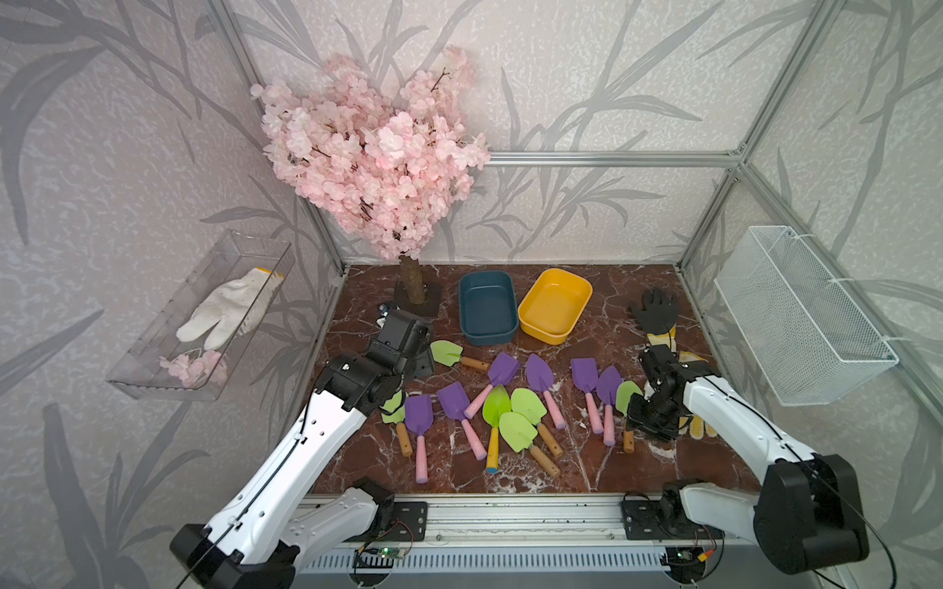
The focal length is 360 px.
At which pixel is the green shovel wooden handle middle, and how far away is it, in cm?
(524, 401), 91.2 cm
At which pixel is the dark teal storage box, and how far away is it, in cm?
(489, 307), 109.8 cm
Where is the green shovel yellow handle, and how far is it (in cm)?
(496, 403), 90.7 cm
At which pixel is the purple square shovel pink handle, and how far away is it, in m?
(503, 371), 0.971 m
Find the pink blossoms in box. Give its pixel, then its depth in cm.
(190, 372), 59.8 cm
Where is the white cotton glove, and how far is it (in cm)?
(234, 305), 70.0 cm
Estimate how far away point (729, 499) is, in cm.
54.9
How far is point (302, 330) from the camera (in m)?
1.058
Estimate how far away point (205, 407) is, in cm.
70.9
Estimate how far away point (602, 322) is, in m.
1.084
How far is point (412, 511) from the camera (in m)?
0.757
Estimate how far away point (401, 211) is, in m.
0.808
